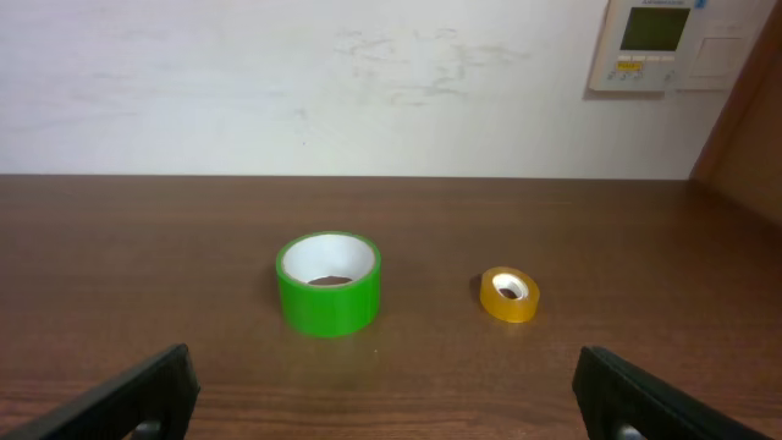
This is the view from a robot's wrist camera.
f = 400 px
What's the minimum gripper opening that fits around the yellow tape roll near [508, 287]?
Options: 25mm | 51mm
51mm
